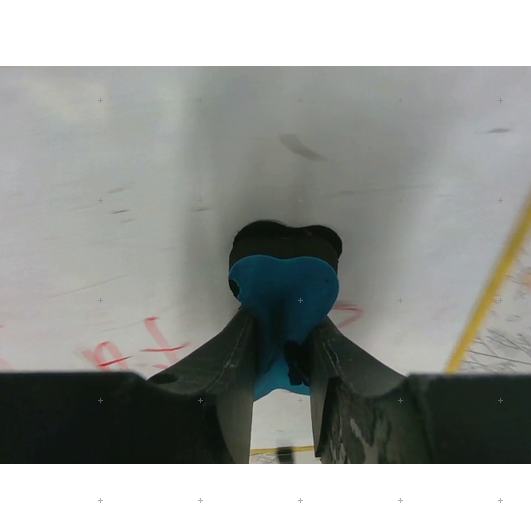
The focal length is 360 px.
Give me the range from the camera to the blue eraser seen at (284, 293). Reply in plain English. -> The blue eraser seen at (284, 293) sits 12 cm from the camera.
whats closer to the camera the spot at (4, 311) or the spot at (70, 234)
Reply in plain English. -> For the spot at (4, 311) versus the spot at (70, 234), closer to the camera is the spot at (70, 234).
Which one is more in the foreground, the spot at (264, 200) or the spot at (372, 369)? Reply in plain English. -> Checking the spot at (264, 200) against the spot at (372, 369), the one with less depth is the spot at (372, 369).
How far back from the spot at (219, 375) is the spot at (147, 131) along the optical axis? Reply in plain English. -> The difference in camera distance, the spot at (147, 131) minus the spot at (219, 375), is 3 cm.
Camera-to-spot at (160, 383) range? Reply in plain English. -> The range from the camera to the spot at (160, 383) is 7 cm.
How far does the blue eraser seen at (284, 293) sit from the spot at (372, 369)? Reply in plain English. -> The spot at (372, 369) and the blue eraser seen at (284, 293) are 4 cm apart.
